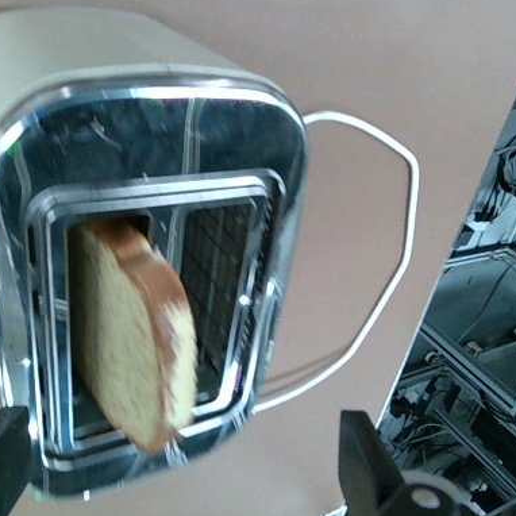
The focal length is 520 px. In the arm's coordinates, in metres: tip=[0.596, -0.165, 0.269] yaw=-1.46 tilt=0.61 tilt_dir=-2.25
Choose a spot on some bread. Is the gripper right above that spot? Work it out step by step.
Bread: pixel (127, 337)
Going straight down, the gripper lands at: (122, 297)
Offset right in the picture ≈ 0.000 m
Offset up in the picture ≈ -0.022 m
Picture right, in the arm's axes = (cos(yaw), sin(yaw)) = (cos(-1.46), sin(-1.46)) = (0.111, -0.994)
Picture up, in the arm's axes = (-sin(yaw), cos(yaw)) = (0.994, 0.111)
Move = offset right × picture right + offset up × picture up = 0.000 × (0.111, -0.994) + (-0.022) × (0.994, 0.111) = (-0.022, -0.002) m
Goal = tip + move = (0.596, -0.165) + (-0.022, -0.002) = (0.574, -0.167) m
Distance to move = √((-0.022)² + (-0.002)²) = 0.022 m
Lined up (within 0.02 m)? 0.022 ≥ 0.02, so no
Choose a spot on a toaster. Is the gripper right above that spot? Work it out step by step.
Toaster: pixel (60, 54)
Going straight down, the gripper lands at: (122, 297)
Offset right in the picture ≈ 0.001 m
Offset up in the picture ≈ 0.087 m
Picture right, in the arm's axes = (cos(yaw), sin(yaw)) = (cos(-1.46), sin(-1.46)) = (0.111, -0.994)
Picture up, in the arm's axes = (-sin(yaw), cos(yaw)) = (0.994, 0.111)
Move = offset right × picture right + offset up × picture up = 0.001 × (0.111, -0.994) + 0.087 × (0.994, 0.111) = (0.087, 0.009) m
Goal = tip + move = (0.596, -0.165) + (0.087, 0.009) = (0.683, -0.156) m
Distance to move = √(0.087² + 0.009²) = 0.087 m
Lined up (within 0.02 m)? 0.087 ≥ 0.02, so no
